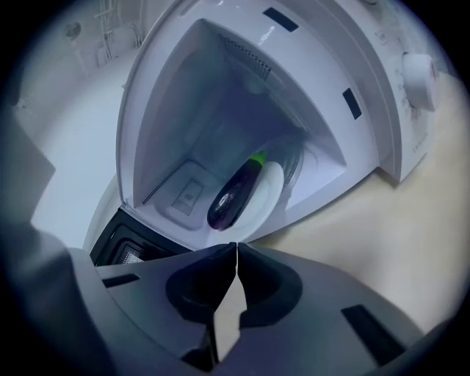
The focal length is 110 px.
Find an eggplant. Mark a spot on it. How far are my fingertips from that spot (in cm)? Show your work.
Where the fingertips would meet: at (230, 241), depth ≈ 10.7 cm
Eggplant: at (229, 204), depth ≈ 15.8 cm
Ahead = object depth - fingertip depth = 15.8 - 10.7 = 5.1 cm
Right of the fingertips ≈ -0.4 cm
Down from the fingertips ≈ -3.0 cm
Straight-line distance = sqrt(ahead^2 + right^2 + down^2) = sqrt(5.1^2 + (-0.4)^2 + (-3.0)^2) = 5.9 cm
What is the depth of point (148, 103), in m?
0.069
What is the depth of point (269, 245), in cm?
16.6
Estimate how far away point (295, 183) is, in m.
0.142
